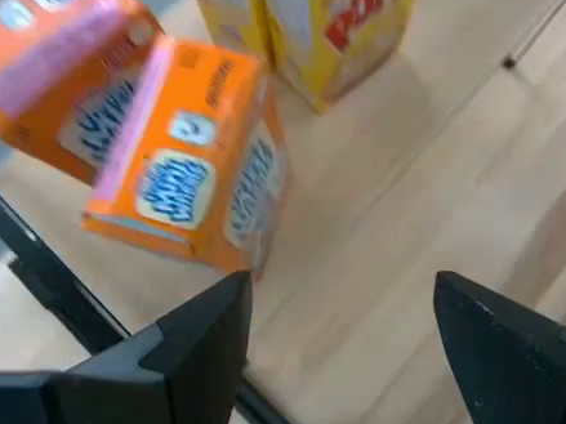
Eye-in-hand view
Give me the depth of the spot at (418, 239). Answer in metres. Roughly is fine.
0.39
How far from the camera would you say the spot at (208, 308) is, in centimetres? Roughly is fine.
8
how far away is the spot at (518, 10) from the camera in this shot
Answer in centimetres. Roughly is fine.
27
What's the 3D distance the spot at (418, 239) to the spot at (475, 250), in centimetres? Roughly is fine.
5
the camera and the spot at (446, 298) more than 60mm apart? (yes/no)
Yes.
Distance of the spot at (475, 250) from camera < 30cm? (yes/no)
No.
